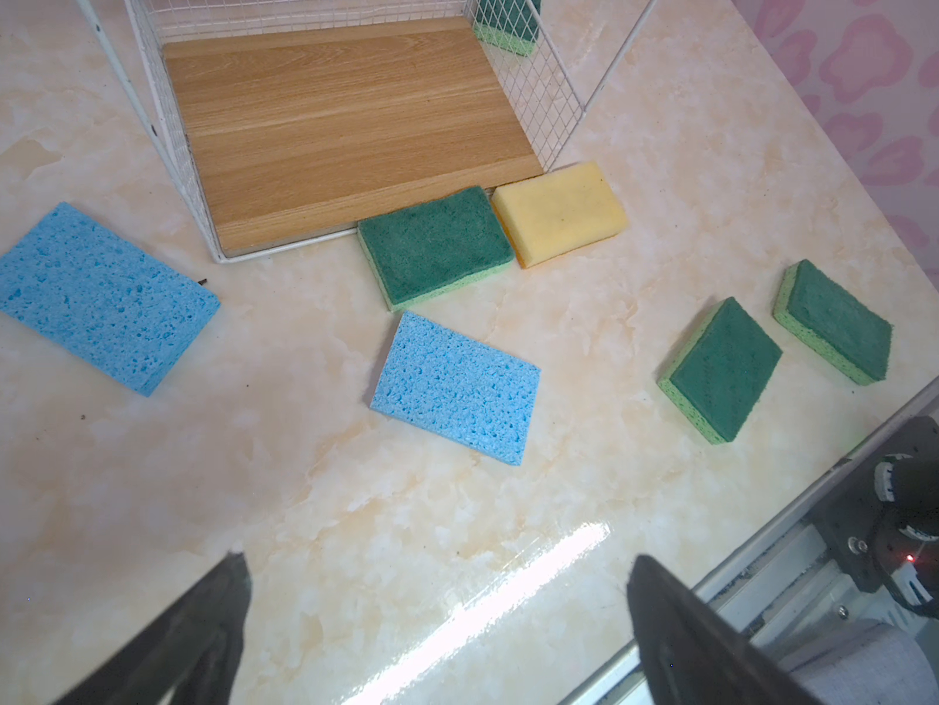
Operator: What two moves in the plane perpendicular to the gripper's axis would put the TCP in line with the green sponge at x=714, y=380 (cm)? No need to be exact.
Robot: The in-plane displacement from the gripper axis to the green sponge at x=714, y=380 amounts to 24 centimeters right and 9 centimeters down.
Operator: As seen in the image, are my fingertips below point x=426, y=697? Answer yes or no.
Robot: No.
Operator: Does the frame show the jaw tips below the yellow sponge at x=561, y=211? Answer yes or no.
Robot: Yes.
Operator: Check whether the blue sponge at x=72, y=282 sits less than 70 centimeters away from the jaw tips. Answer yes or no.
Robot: Yes
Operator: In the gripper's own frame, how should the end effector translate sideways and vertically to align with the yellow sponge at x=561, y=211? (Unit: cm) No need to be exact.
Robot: Move the gripper 11 centimeters right and 3 centimeters up.
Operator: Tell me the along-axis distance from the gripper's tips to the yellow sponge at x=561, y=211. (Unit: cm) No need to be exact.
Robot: I'd say 31 centimeters.
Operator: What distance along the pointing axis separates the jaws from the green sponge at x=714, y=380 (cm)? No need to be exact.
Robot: 23 centimeters from the fingertips.
